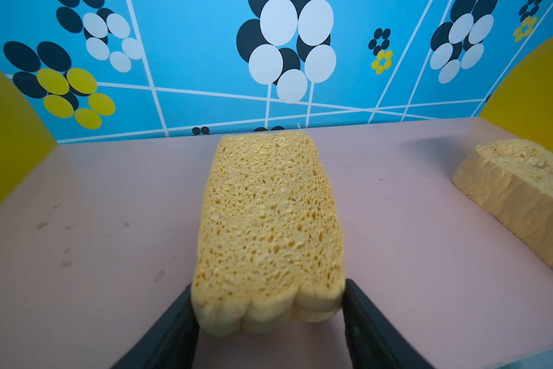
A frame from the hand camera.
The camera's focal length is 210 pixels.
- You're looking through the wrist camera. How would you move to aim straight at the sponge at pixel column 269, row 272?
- Translate 0.1 cm right and 2.1 cm up.
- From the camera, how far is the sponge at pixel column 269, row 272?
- Its depth is about 7.8 cm.
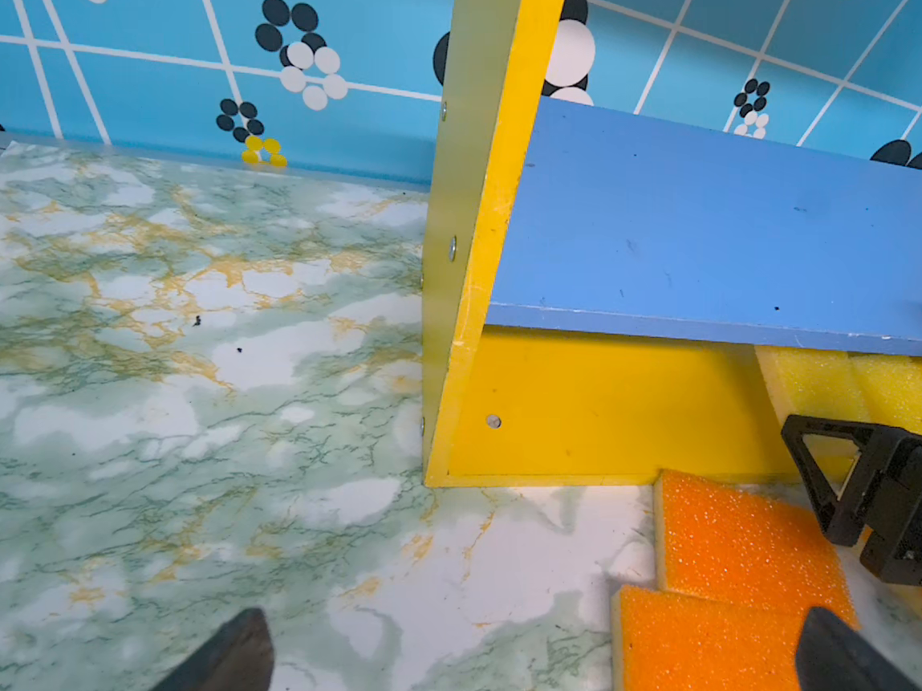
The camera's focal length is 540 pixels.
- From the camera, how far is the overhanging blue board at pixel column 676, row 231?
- Its depth is about 30.3 cm.
